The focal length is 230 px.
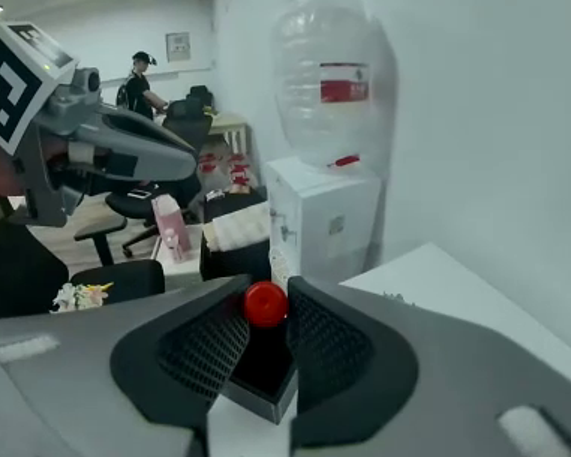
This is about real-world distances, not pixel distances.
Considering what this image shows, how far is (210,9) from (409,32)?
13.540 ft

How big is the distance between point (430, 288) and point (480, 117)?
353mm

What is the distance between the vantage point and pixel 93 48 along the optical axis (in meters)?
2.15

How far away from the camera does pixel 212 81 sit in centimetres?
333.8

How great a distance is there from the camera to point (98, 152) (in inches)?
5.41

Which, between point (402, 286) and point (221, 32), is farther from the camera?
point (221, 32)

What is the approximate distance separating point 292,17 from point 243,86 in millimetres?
1656

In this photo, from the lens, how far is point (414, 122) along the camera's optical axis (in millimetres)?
491

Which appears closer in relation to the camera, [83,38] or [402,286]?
[402,286]

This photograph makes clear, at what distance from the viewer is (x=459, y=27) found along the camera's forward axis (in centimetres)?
27.7

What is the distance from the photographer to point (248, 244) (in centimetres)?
101.1

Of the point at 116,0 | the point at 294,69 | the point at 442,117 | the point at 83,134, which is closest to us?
the point at 83,134

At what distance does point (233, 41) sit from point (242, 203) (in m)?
1.86

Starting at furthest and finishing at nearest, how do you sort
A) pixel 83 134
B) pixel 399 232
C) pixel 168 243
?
pixel 168 243, pixel 399 232, pixel 83 134

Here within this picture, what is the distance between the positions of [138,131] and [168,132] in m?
0.03

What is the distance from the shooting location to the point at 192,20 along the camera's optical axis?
256.3cm

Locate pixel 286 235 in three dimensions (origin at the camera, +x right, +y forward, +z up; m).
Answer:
(0.005, 0.761, -0.025)

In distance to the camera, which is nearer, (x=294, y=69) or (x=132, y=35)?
(x=294, y=69)

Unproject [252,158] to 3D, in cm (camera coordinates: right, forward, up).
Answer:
(-31.5, 206.4, 66.1)

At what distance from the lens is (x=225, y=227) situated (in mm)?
1019

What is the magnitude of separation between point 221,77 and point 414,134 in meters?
3.19

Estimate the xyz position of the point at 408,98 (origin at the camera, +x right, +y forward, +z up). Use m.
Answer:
(0.323, 0.477, 0.316)

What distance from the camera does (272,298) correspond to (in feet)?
0.34
